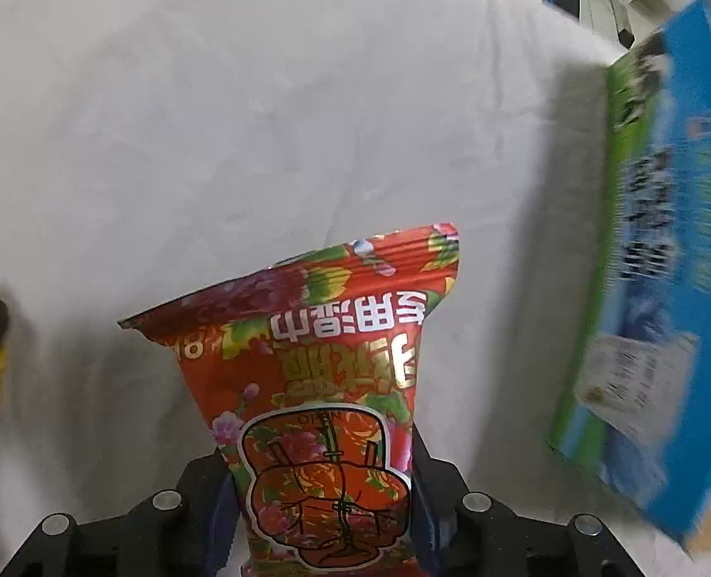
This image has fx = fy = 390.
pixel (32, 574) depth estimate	4.3 centimetres
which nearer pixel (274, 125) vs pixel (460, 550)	Pixel (460, 550)
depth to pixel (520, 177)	19.3 centimetres
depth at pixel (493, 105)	19.5 centimetres
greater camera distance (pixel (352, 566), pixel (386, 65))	Pixel (386, 65)
